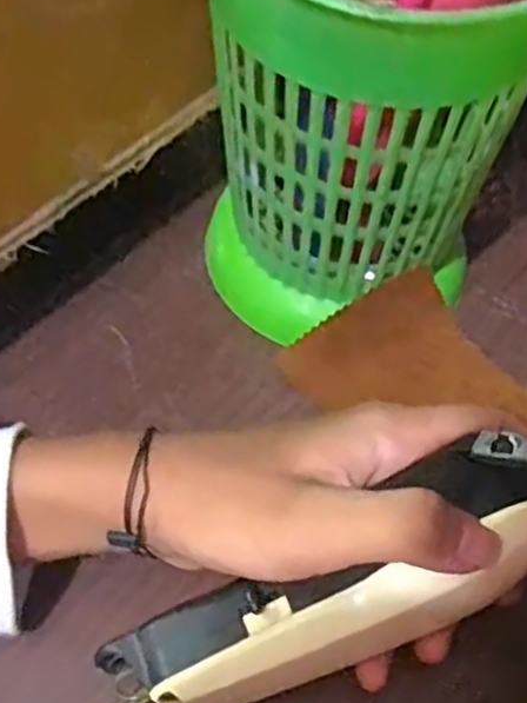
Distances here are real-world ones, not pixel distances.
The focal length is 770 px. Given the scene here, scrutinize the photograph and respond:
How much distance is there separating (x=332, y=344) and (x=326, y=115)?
0.322ft

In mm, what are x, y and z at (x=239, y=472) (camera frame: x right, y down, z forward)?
(-7, 37, 226)

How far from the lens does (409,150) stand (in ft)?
0.859

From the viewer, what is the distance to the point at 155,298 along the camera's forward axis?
0.357 metres

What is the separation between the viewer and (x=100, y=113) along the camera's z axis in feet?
0.989

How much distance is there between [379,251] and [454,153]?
1.83 inches

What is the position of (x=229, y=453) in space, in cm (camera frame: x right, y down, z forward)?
(-1.0, 3.2, 23.4)

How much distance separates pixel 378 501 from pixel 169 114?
19.3 cm

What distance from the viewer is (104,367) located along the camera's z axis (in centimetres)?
32.7

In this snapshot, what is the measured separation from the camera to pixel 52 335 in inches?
13.30

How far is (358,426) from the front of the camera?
233 millimetres

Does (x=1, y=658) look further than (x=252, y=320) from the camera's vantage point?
No

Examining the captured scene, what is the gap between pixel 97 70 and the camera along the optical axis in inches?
11.44

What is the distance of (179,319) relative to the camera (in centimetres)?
34.8

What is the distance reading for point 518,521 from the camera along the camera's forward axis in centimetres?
21.5

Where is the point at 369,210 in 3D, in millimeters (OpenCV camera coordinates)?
(38, -46, 282)

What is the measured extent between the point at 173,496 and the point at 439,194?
143mm
